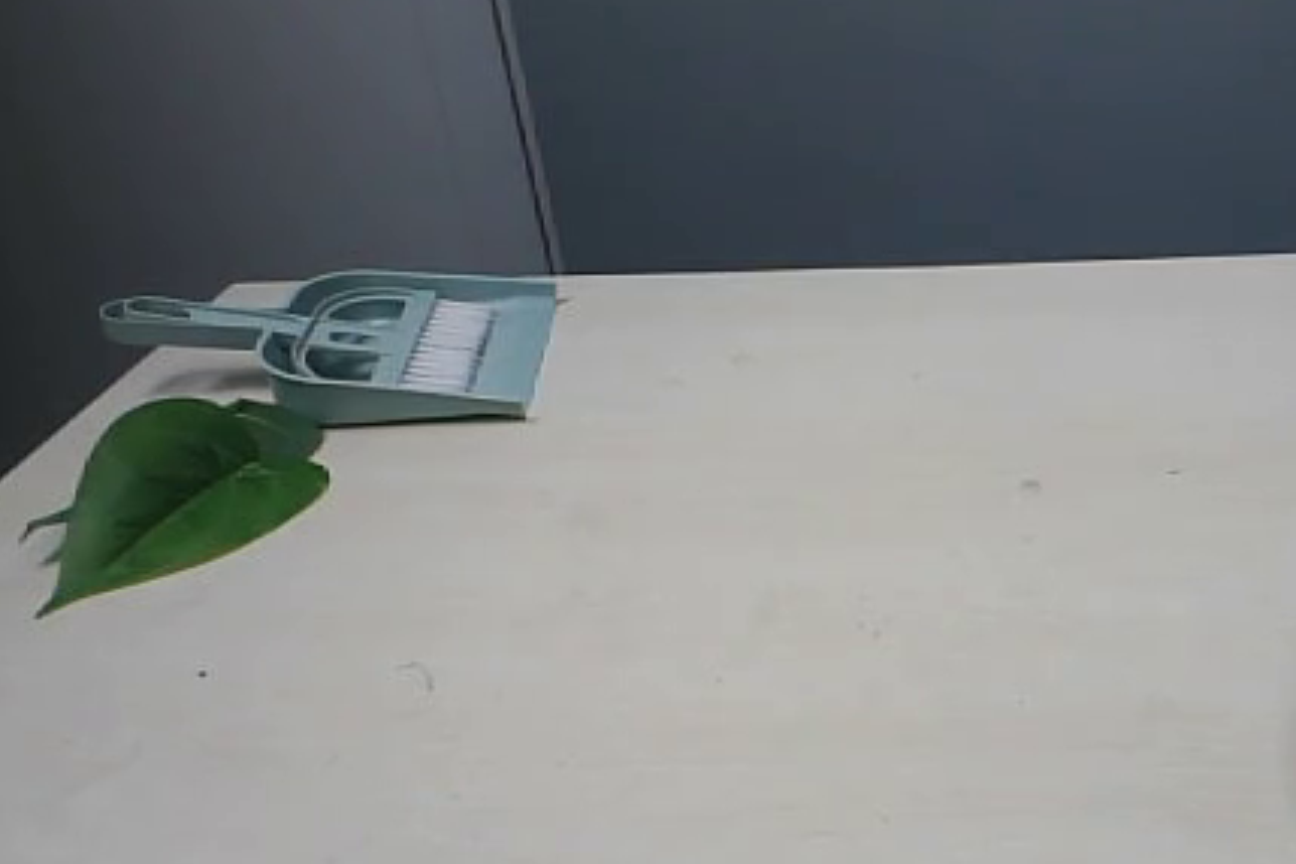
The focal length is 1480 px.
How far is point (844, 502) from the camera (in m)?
0.51
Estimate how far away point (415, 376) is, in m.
0.60
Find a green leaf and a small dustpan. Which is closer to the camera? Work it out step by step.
Green leaf: at (188, 478), depth ≈ 54.9 cm
Small dustpan: at (364, 348), depth ≈ 61.6 cm
Compare the depths: 54.9 < 61.6
Answer: green leaf
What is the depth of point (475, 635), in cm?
46.7
